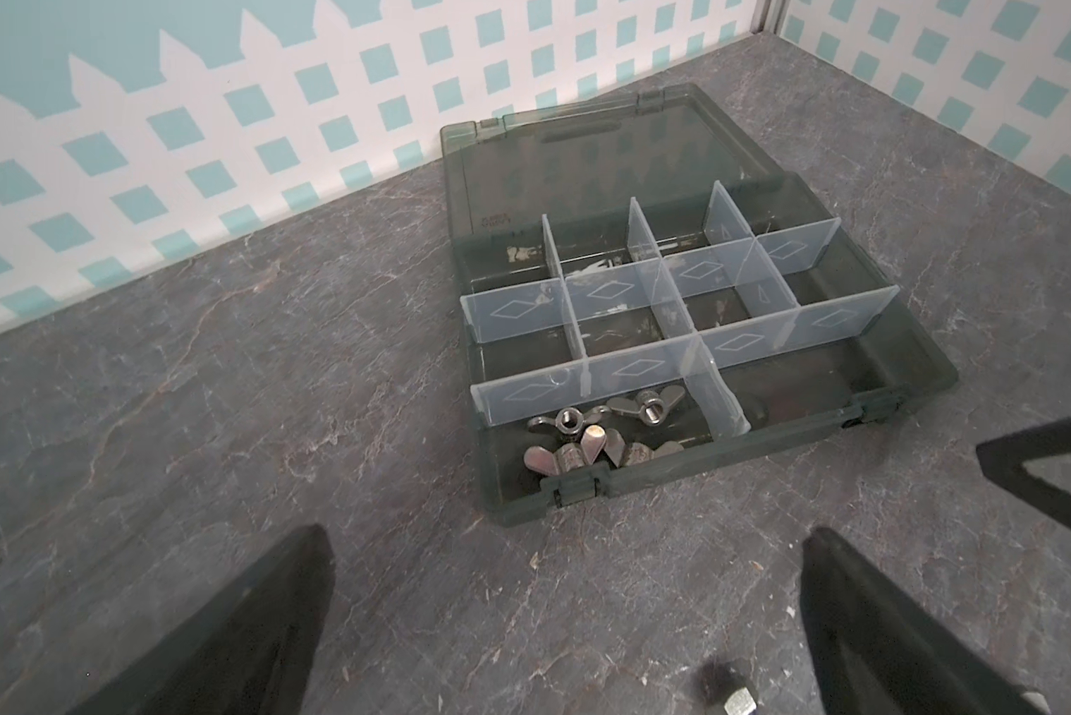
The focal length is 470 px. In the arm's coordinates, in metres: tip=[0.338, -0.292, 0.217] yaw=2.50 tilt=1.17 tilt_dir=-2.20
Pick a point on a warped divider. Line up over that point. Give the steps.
Warped divider: pixel (651, 281)
Spot straight below the gripper: (567, 660)
Offset right in the image ≈ 0.068 m
Offset up in the image ≈ 0.209 m
Image right, in the arm's axes = (cos(yaw), sin(yaw)) = (cos(2.50), sin(2.50)) = (-0.801, 0.598)
Image up, in the arm's axes = (-sin(yaw), cos(yaw)) = (-0.598, -0.801)
Move = offset right × image right + offset up × image up = 0.068 × (-0.801, 0.598) + 0.209 × (-0.598, -0.801) = (-0.179, -0.127) m
New position = tip + move = (0.338, -0.292) + (-0.179, -0.127) = (0.159, -0.419) m
Distance to move = √((-0.179)² + (-0.127)²) = 0.219 m
Already lined up (within 0.02 m)? 0.219 ≥ 0.02, so no
